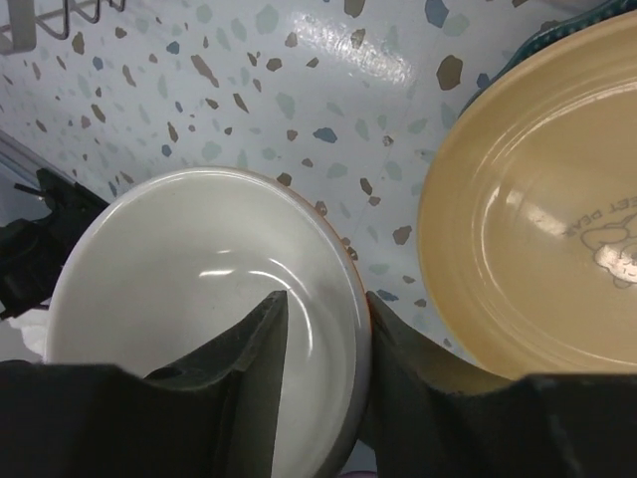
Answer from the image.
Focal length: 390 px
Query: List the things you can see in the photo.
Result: White bowl, tan bowl, gripper fingers, speckled surface, part of a wire rack
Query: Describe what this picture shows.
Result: A dark gripper holds the rim of a white bowl above a white speckled surface, with a tan bowl bearing a cartoon design to the right.
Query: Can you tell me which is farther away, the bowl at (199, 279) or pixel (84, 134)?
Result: Pixel (84, 134).
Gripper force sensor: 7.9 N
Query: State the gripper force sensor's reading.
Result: The gripper force sensor reads 7.9 N.
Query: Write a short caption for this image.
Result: Gripper holding a white bowl by its rim
